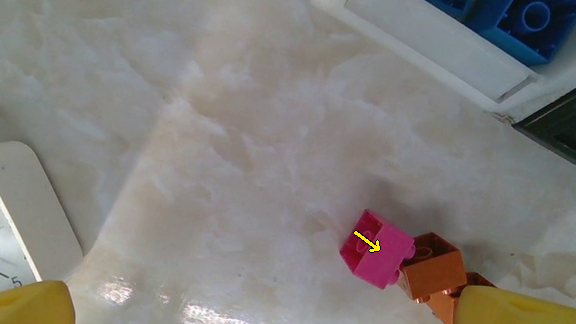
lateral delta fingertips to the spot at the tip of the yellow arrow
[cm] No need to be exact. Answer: 6 right
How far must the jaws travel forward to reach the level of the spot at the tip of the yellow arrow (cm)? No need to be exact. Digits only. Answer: 9
